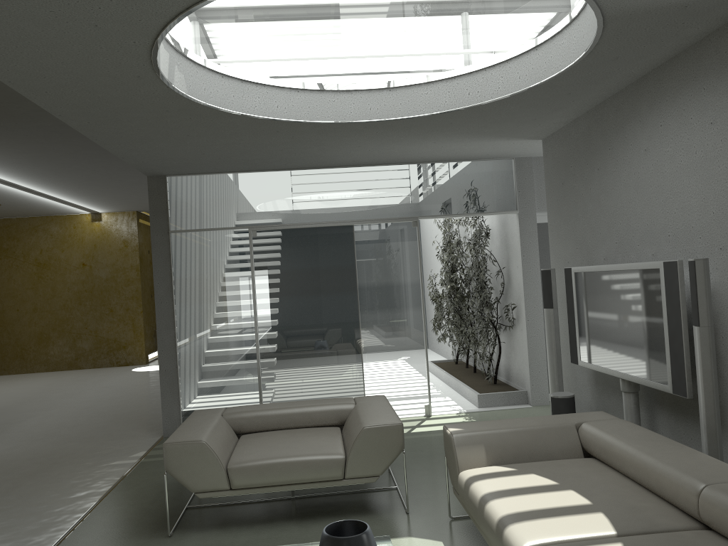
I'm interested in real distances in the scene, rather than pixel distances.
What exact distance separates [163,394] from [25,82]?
379 cm

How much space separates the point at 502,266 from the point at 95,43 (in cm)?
545

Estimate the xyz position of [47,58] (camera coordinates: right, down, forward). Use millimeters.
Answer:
(-1606, -1087, 3198)

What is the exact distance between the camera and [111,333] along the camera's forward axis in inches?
528

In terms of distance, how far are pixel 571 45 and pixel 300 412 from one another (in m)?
3.05

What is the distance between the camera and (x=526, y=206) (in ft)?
22.5

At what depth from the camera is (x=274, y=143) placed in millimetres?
5439

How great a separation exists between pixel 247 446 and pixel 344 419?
0.78m

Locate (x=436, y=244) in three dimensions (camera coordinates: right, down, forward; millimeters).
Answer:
(1307, -522, 11422)

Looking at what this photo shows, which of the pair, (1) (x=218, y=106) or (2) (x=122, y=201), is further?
(2) (x=122, y=201)

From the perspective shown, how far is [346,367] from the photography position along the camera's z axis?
21.7 ft

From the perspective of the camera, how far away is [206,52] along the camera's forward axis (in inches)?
157

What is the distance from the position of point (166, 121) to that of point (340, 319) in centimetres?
288

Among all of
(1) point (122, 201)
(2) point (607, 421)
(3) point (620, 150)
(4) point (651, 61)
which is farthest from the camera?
(1) point (122, 201)

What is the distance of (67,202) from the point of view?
38.7ft

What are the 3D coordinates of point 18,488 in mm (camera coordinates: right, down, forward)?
(-2760, 1720, 5042)

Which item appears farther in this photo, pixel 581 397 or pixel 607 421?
pixel 581 397

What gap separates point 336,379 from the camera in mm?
6608

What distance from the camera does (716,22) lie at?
3.31 meters

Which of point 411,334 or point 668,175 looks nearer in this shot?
point 668,175

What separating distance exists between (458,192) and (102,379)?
7.99m

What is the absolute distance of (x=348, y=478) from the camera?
3.90 metres

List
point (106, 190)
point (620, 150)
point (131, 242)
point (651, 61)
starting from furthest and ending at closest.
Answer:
point (131, 242) → point (106, 190) → point (620, 150) → point (651, 61)
